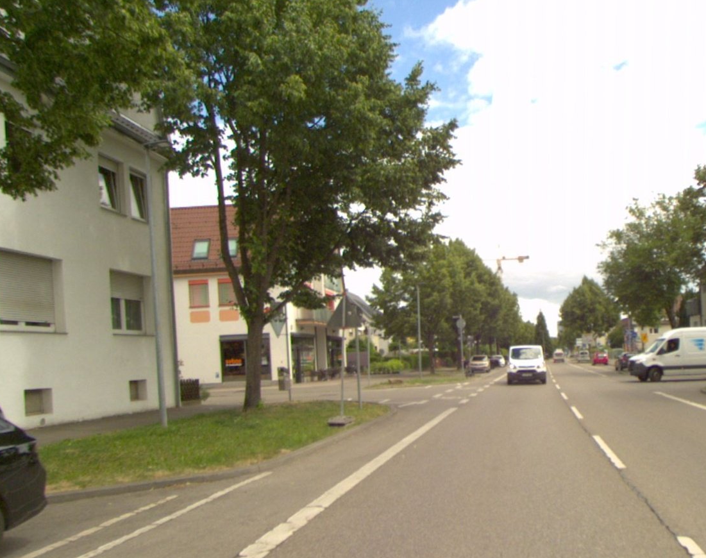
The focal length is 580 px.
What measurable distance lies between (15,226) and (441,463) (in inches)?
419

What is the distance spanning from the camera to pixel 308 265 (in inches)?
730

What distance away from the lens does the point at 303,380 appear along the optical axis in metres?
37.2

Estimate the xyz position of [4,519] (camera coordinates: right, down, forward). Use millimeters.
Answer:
(-2652, 1927, 5086)

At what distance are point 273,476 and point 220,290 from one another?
96.0 feet

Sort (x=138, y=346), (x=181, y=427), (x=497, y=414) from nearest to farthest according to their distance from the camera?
(x=181, y=427), (x=497, y=414), (x=138, y=346)

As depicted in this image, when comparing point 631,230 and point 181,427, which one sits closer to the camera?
point 181,427

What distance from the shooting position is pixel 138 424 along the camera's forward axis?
1562cm

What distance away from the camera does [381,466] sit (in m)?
8.71

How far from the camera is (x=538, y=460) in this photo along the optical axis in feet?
27.5

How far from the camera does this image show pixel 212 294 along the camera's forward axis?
37.0 meters

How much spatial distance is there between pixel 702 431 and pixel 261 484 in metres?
8.37

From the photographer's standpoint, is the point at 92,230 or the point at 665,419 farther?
the point at 92,230

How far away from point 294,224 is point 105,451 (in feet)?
30.4

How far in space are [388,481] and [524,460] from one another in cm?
230

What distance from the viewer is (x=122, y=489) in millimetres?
7980

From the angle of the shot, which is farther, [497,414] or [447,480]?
[497,414]

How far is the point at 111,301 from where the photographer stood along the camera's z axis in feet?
56.7

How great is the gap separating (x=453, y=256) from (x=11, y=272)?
33839 millimetres

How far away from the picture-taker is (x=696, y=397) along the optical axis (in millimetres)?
17283

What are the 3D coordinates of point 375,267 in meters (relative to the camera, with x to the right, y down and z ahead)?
(0.96, -0.34, 19.76)

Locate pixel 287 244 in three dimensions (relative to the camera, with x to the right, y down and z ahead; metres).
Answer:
(-1.49, -0.82, 16.39)

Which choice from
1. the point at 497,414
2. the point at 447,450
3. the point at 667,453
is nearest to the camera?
the point at 667,453
